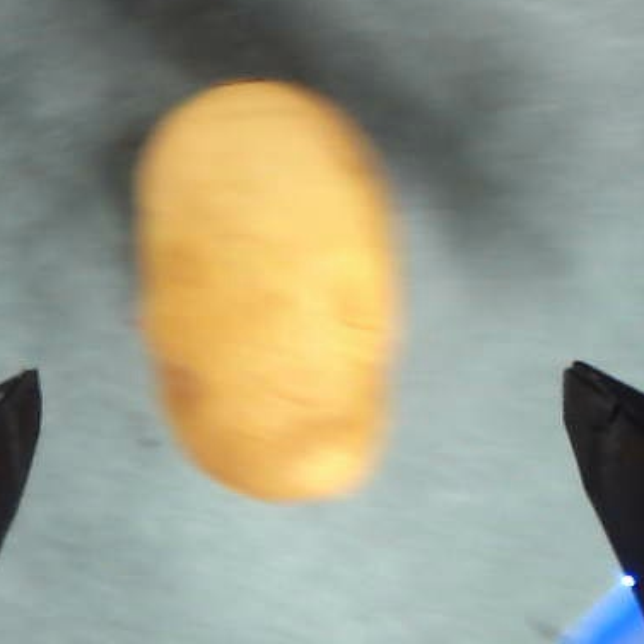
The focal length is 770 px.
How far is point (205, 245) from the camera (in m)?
0.157
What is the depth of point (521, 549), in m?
0.213
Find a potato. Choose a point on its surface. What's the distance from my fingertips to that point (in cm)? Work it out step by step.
Where the fingertips would meet: pixel (304, 391), depth ≈ 13.3 cm
Potato: pixel (267, 287), depth ≈ 15.5 cm
Forward = object depth − fingertip depth = 15.5 − 13.3 = 2.2 cm
Right of the fingertips ≈ -0.7 cm
Down from the fingertips ≈ -1.6 cm
Distance = √(forward² + right² + down²) = √(2.2² + (-0.7)² + (-1.6)²) = 2.8 cm
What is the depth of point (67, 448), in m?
0.215
